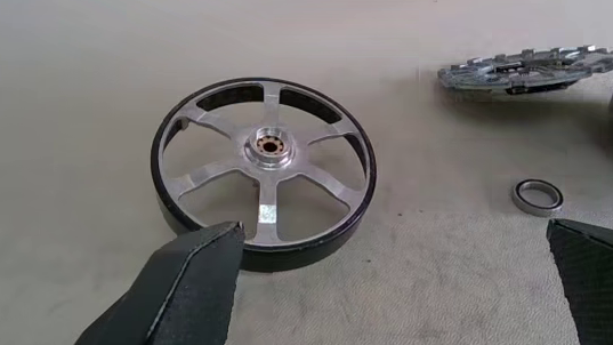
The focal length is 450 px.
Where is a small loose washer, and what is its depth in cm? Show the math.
Location: (537, 197)
Edges: (511, 189), (561, 205)
Size in the image = √((561 − 511)² + (205 − 189)²) = 52 px
Actual size ≈ 2.0 cm
Distance = focal length × actual size / size in the image = 450 × 2.0 / 52 = 17.3 cm
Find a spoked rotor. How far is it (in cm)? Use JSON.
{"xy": [265, 170], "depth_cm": 15.1}
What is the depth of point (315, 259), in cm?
15.2
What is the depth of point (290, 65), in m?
0.265
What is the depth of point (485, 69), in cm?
23.7
